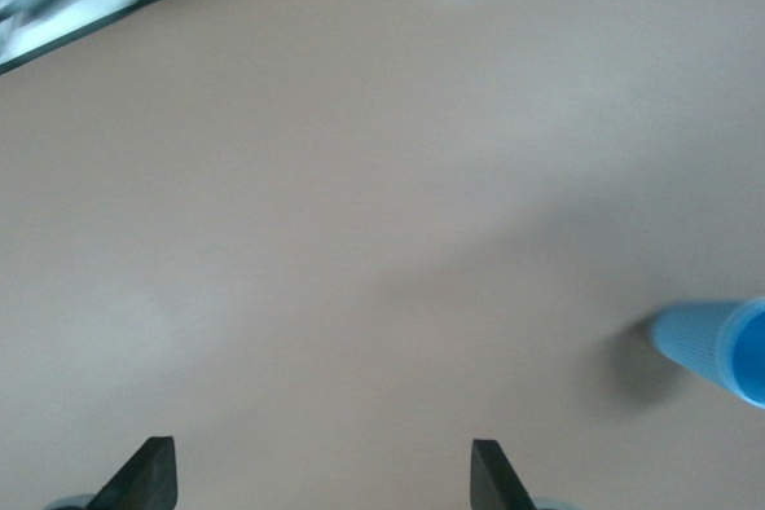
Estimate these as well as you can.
Along the gripper's pointing direction, the standing blue cup at (x=715, y=352) lies ahead of the fingertips by 21.0cm.
Centering the tool tip on the standing blue cup at (x=715, y=352) calls for a sideways translation of 28.1cm to the right.
